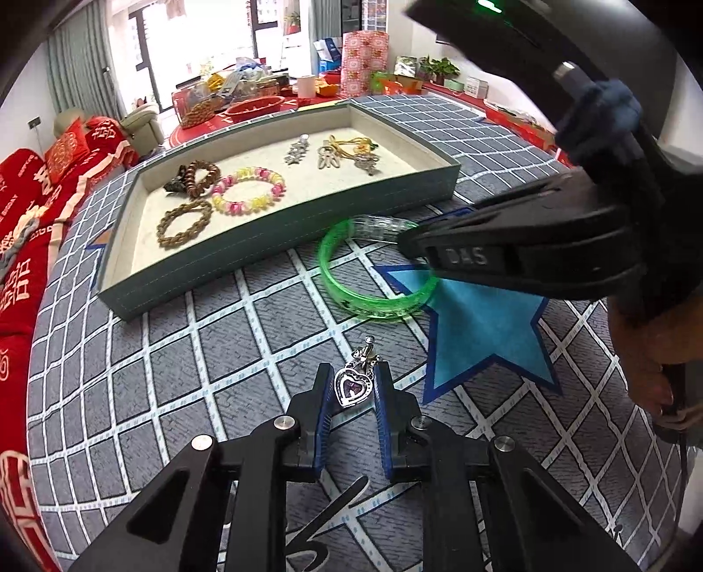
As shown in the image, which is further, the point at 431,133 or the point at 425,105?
the point at 425,105

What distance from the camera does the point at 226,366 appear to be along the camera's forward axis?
0.435 ft

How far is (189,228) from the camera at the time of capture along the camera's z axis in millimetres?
183

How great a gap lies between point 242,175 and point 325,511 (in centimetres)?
27.0

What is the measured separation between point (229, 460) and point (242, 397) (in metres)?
0.065

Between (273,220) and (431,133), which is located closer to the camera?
(273,220)

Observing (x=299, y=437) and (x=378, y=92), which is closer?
(x=299, y=437)

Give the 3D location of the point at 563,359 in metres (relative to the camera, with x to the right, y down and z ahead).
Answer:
(0.131, 0.037, 0.131)

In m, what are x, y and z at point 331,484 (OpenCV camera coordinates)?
(-0.010, 0.081, 0.101)

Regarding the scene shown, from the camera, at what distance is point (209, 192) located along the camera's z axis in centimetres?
22.3

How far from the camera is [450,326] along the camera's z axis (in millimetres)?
147

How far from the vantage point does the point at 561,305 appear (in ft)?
0.507

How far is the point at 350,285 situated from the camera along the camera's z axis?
0.535 feet

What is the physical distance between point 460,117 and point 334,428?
1.698 ft

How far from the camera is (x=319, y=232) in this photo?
7.08 inches

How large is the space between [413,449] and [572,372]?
0.133m

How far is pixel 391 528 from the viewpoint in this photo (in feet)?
0.289

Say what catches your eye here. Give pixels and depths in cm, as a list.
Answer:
- silver heart pendant (353,388): 12.5 cm
